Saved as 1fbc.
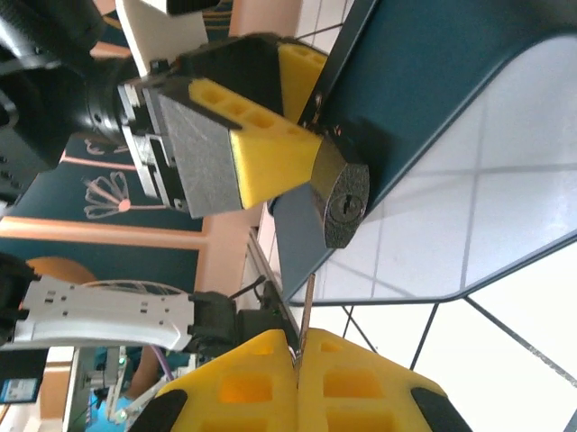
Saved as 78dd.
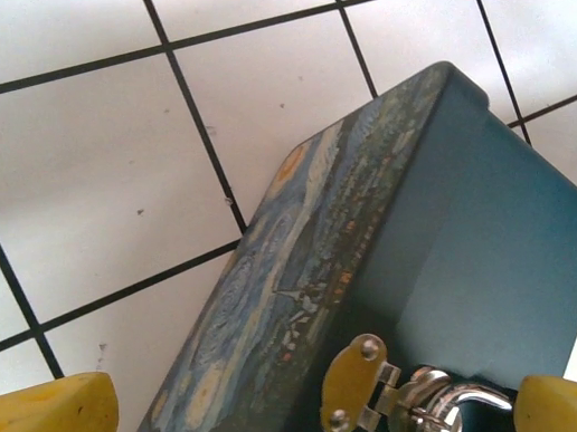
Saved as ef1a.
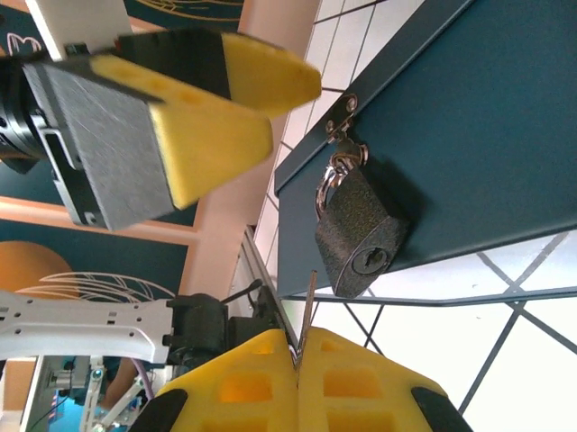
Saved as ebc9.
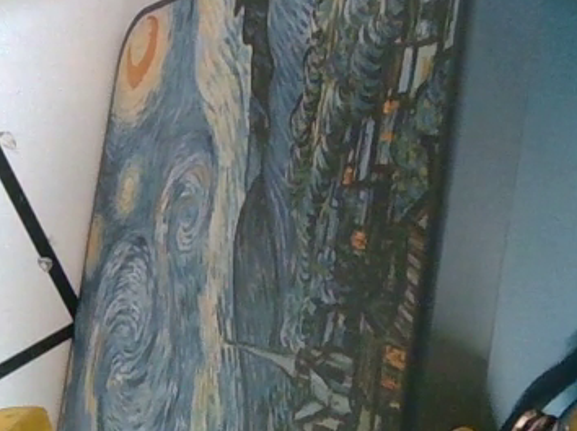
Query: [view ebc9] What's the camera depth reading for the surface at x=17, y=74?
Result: ~0.172 meters
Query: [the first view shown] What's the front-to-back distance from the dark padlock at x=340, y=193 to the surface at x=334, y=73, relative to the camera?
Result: ~0.029 meters
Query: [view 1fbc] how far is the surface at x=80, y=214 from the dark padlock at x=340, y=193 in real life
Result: ~0.746 meters
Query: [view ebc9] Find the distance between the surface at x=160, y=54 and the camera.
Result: ~0.162 meters
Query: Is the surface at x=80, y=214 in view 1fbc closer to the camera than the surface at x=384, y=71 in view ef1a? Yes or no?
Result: no
